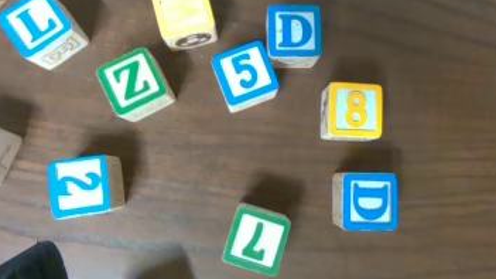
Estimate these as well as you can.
(1) Turn this picture upside down. Is the green-edged cube near (260, 227) then on the left or right of the yellow cube near (182, 7)?
Solution: left
(2) In pixel coordinates, is x of the green-edged cube near (260, 227) minus x of the yellow cube near (182, 7) positive or negative?
Solution: positive
